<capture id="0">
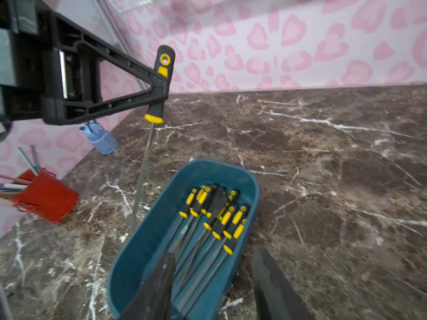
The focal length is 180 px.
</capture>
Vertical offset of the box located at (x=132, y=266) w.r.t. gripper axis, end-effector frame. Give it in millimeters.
down 180 millimetres
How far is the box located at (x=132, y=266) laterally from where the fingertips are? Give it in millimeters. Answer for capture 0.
left 123 millimetres
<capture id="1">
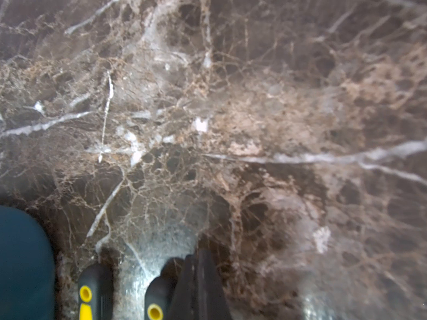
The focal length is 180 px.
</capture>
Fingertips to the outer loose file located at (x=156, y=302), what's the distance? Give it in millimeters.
around 24 millimetres
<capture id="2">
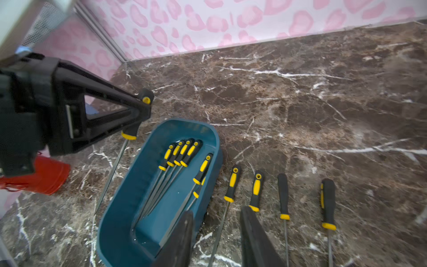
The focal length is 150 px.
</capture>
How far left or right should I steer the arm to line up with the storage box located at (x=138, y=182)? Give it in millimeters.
left 152 millimetres
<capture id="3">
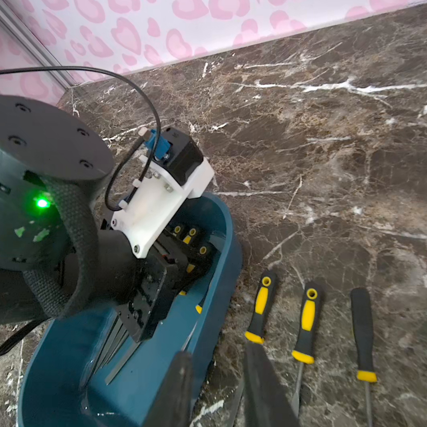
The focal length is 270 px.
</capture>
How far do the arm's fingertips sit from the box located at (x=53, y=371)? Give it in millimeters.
around 262 millimetres
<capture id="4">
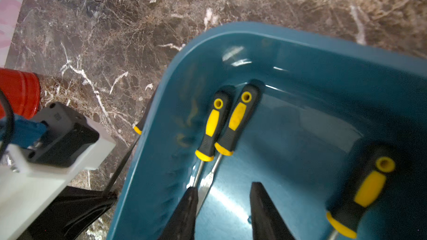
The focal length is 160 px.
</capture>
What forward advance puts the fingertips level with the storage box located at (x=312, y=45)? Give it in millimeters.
around 17 millimetres
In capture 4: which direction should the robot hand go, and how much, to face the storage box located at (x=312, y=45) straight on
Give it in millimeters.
right 44 millimetres; up 78 millimetres
